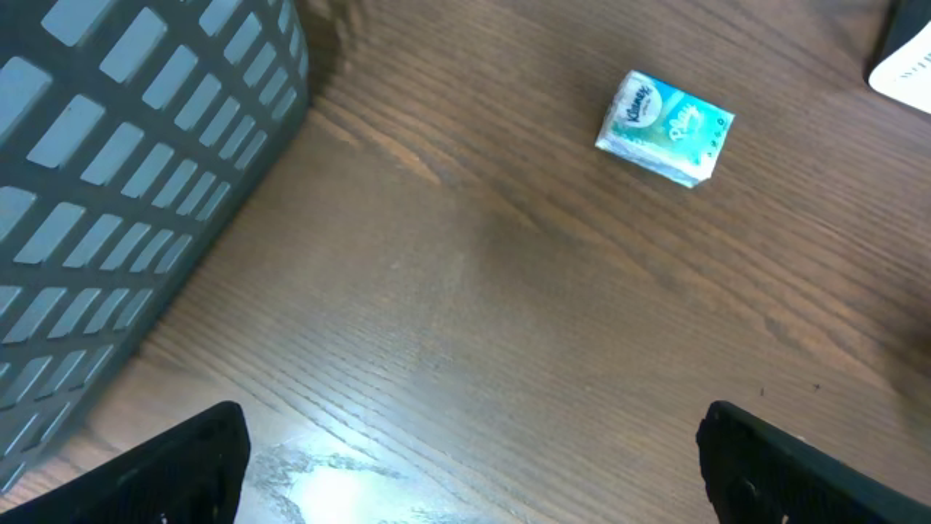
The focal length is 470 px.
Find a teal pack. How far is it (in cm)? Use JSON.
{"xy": [664, 131], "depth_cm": 30.6}
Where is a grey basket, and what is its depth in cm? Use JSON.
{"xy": [153, 88], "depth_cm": 17.7}
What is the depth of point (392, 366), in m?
0.312
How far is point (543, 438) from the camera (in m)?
0.307
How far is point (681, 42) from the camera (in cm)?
34.7
